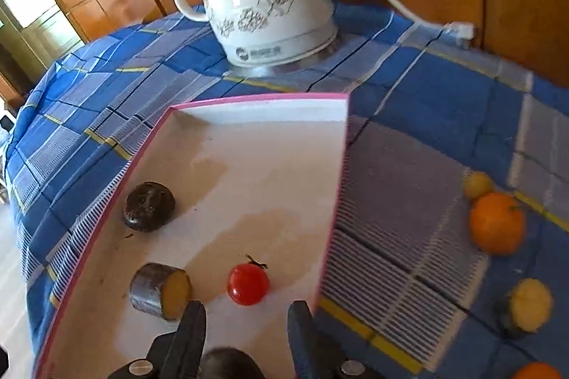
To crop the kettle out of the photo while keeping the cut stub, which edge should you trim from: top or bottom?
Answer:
top
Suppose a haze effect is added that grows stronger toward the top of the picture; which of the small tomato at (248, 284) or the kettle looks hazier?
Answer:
the kettle
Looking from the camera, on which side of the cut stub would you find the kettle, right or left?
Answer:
right
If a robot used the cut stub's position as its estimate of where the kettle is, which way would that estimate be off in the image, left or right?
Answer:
left
